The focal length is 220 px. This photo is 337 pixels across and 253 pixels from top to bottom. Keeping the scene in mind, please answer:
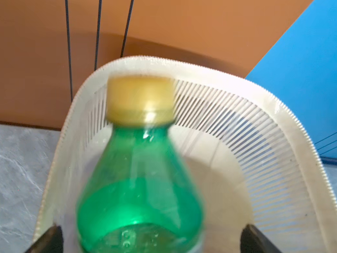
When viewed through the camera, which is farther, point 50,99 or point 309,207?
point 50,99

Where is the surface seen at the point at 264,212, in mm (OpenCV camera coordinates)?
(114, 96, 279)

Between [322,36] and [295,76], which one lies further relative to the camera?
[295,76]

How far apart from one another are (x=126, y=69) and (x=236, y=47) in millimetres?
175

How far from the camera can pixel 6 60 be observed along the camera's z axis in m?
0.303

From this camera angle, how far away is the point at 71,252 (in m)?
0.192

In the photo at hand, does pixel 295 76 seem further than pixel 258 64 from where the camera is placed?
Yes

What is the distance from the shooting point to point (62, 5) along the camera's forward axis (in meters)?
0.241

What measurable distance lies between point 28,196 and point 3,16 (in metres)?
0.286

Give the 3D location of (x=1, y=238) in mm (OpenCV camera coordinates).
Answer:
(-275, 172, 350)

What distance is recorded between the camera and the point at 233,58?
329 mm

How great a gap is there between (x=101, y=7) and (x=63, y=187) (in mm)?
196

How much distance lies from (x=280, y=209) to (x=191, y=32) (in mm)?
224

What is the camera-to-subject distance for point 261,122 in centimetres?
27.7

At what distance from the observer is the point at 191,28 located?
281 mm

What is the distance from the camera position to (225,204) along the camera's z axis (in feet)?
1.131

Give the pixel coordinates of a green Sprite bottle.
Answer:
(138, 199)

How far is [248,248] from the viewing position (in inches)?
3.70
